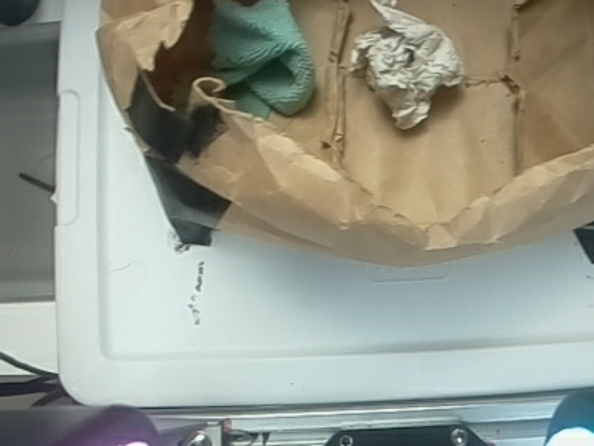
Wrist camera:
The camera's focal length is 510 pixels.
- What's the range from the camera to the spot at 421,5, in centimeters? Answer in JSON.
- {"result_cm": 30.8}
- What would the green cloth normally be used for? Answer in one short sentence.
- It is normally used for wiping and cleaning surfaces.
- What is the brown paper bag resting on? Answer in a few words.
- A white plastic lid or bin
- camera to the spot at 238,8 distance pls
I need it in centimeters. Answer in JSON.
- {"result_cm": 27.7}
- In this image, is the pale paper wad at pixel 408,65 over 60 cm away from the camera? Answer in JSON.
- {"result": false}
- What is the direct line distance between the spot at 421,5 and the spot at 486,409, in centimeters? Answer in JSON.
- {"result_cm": 24.7}
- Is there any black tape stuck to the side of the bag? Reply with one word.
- Yes
